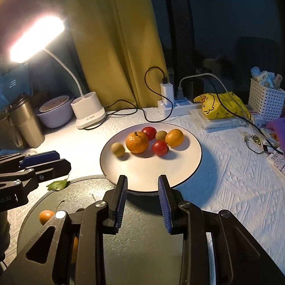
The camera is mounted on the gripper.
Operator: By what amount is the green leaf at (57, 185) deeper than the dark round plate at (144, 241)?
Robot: 8.3 centimetres.
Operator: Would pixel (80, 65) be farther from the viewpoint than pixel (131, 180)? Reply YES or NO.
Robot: YES.
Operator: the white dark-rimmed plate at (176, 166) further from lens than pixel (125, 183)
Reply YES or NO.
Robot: YES.
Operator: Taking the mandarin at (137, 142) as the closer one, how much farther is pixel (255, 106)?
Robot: 4.1 centimetres.
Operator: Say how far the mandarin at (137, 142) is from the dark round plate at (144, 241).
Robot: 16.5 centimetres.
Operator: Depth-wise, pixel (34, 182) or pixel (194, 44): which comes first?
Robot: Pixel (34, 182).
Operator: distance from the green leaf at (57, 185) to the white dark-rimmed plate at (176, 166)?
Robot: 23.3 centimetres.
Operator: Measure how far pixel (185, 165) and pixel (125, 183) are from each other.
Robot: 13.6 centimetres.
